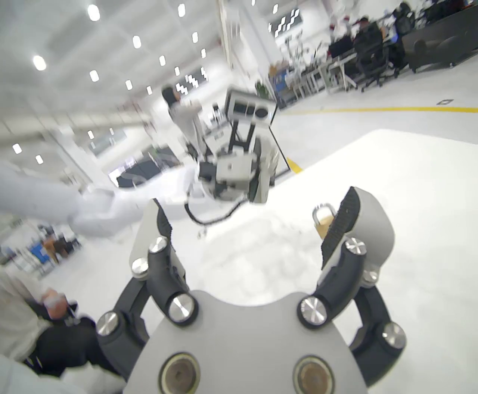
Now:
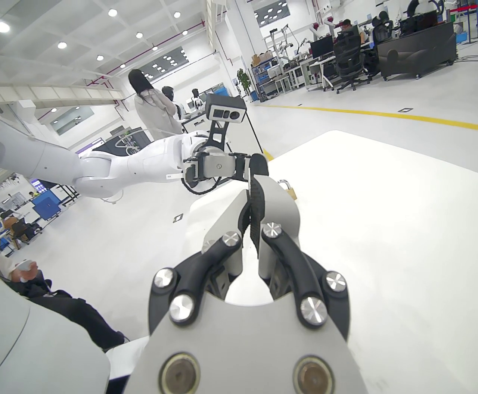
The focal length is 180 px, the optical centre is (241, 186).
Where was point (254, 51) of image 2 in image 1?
[270, 61]
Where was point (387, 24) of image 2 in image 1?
[409, 15]
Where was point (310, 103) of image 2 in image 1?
[333, 106]
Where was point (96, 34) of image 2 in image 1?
[121, 63]
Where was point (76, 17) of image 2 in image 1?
[102, 49]
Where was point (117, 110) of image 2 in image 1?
[147, 131]
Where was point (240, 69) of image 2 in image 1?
[258, 81]
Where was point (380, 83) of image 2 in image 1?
[409, 76]
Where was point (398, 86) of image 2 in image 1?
[430, 78]
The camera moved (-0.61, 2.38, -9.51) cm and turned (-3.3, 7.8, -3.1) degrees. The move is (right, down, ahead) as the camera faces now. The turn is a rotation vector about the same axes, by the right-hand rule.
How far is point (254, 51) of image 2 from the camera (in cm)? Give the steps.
In image 1: (270, 61)
Lens distortion: small
Corrected for the turn = (270, 61) rotated by (3.3, -7.8, 3.1) degrees = (253, 48)
Parallax in y = 48 - 51 = -3 px, too small to triangulate
Estimated depth ≈ 523.2 cm
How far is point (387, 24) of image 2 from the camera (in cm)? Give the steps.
In image 1: (409, 15)
Lens distortion: too large to triangulate
Estimated depth ≈ 297.1 cm
